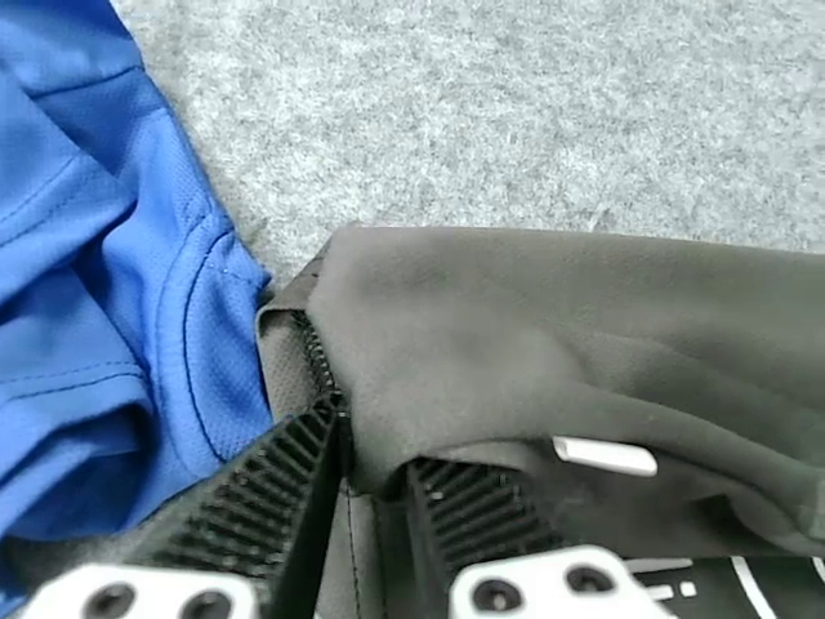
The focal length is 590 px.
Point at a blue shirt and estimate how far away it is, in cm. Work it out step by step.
Position in the image: (103, 258)
Opposite edges: (135, 45), (135, 522)
Span in pixels = 522 - 45 = 477 px
Physical span ≈ 13.6 cm
Distance from the camera = focal length · physical span / span in pixels = 590 · 13.6 / 477 = 16.8 cm
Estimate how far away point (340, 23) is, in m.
0.201
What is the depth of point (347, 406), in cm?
12.3
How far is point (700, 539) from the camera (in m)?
0.131
